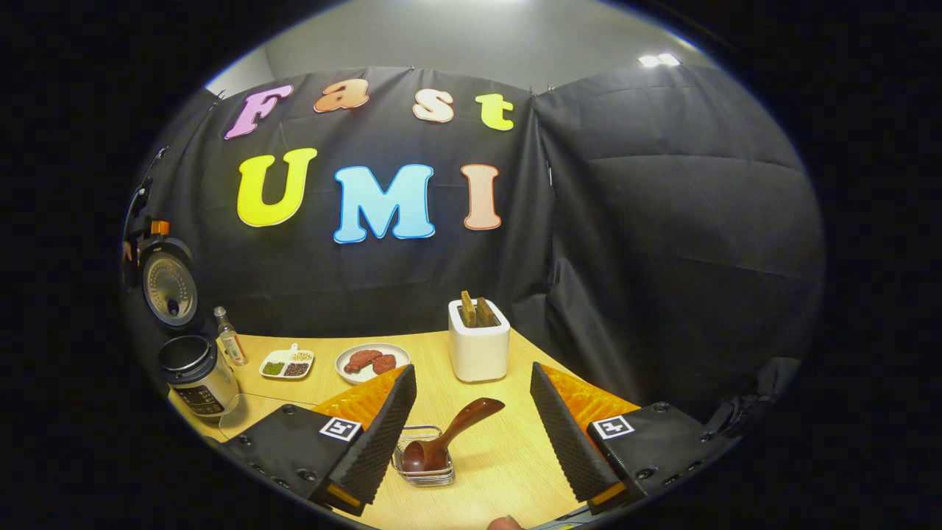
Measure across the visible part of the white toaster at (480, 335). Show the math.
Physical span ≈ 12.4 cm
Opposite edges: (450, 337), (510, 334)
Span in the image = √((510 − 450)² + (337 − 334)²) = 60 px
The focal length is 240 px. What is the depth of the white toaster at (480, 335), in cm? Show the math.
Distance from the camera = focal length × physical span ÷ span in the image = 240 × 12.4 ÷ 60 = 49.6 cm
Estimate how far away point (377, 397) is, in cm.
9.3
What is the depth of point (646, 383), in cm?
56.9
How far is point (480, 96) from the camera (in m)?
0.897
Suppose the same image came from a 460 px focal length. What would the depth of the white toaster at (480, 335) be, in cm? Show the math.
Distance from the camera = focal length × physical span ÷ span in the image = 460 × 12.4 ÷ 60 = 95.1 cm
